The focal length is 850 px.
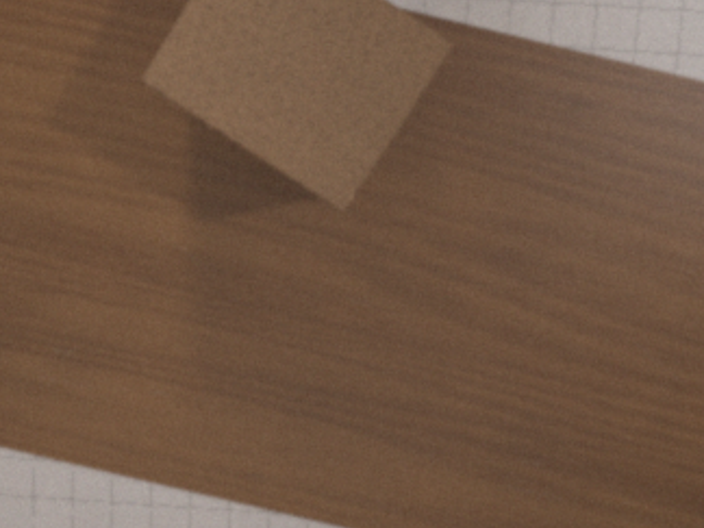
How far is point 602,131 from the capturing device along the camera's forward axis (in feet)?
1.152

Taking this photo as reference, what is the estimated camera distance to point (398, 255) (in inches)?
14.06

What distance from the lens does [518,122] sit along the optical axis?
350mm

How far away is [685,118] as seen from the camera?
13.83 inches

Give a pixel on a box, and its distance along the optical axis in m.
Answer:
(296,59), 0.257 m

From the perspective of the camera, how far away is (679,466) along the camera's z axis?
0.374 meters

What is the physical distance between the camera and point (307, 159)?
10.29 inches

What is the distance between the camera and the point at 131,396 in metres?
0.364

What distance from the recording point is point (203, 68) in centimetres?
25.6
